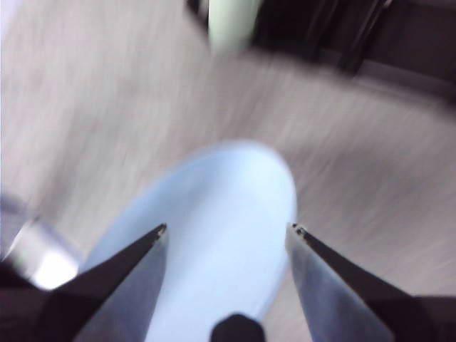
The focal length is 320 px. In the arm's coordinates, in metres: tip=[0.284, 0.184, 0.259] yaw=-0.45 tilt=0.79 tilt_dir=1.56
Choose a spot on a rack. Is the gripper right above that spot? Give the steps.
Rack: pixel (399, 36)
Going straight down, the gripper lands at: (321, 261)
Error right in the picture ≈ 0.106 m
Error up in the picture ≈ 0.233 m
Picture right, in the arm's axes = (cos(yaw), sin(yaw)) = (cos(-0.45), sin(-0.45)) = (0.900, -0.435)
Picture up, in the arm's axes = (-sin(yaw), cos(yaw)) = (0.435, 0.900)
Move = error right × picture right + error up × picture up = 0.106 × (0.900, -0.435) + 0.233 × (0.435, 0.900) = (0.197, 0.164) m
New position = tip + move = (0.284, 0.184) + (0.197, 0.164) = (0.481, 0.348) m
Distance to move = √(0.197² + 0.164²) = 0.256 m
Lined up (within 0.02 m)? 0.256 ≥ 0.02, so no
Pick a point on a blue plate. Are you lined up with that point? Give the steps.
Blue plate: pixel (221, 193)
Going straight down, the gripper lands at: (321, 261)
Error right in the picture ≈ -0.079 m
Error up in the picture ≈ 0.062 m
Picture right, in the arm's axes = (cos(yaw), sin(yaw)) = (cos(-0.45), sin(-0.45)) = (0.900, -0.435)
Picture up, in the arm's axes = (-sin(yaw), cos(yaw)) = (0.435, 0.900)
Move = error right × picture right + error up × picture up = -0.079 × (0.900, -0.435) + 0.062 × (0.435, 0.900) = (-0.044, 0.090) m
New position = tip + move = (0.284, 0.184) + (-0.044, 0.090) = (0.240, 0.274) m
Distance to move = √((-0.044)² + 0.090²) = 0.100 m
Lined up (within 0.02 m)? 0.100 ≥ 0.02, so no
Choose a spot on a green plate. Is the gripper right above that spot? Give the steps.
Green plate: pixel (231, 24)
Going straight down, the gripper lands at: (321, 261)
Error right in the picture ≈ -0.054 m
Error up in the picture ≈ 0.228 m
Picture right, in the arm's axes = (cos(yaw), sin(yaw)) = (cos(-0.45), sin(-0.45)) = (0.900, -0.435)
Picture up, in the arm's axes = (-sin(yaw), cos(yaw)) = (0.435, 0.900)
Move = error right × picture right + error up × picture up = -0.054 × (0.900, -0.435) + 0.228 × (0.435, 0.900) = (0.051, 0.229) m
New position = tip + move = (0.284, 0.184) + (0.051, 0.229) = (0.335, 0.413) m
Distance to move = √(0.051² + 0.229²) = 0.235 m
Lined up (within 0.02 m)? 0.235 ≥ 0.02, so no
